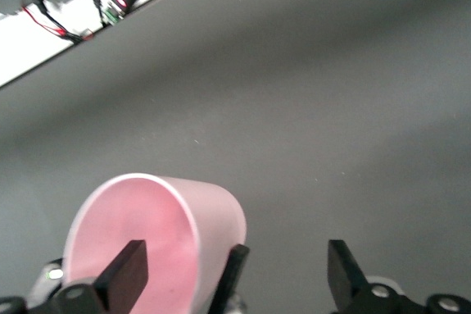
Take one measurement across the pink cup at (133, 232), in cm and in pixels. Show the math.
Real span ≈ 7.9 cm
Endpoints: (87, 198), (213, 290)
Apparent span = √((213 − 87)² + (290 − 198)²) = 156 px
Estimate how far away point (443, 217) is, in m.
0.457
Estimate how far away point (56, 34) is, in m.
0.582
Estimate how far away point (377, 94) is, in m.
0.460
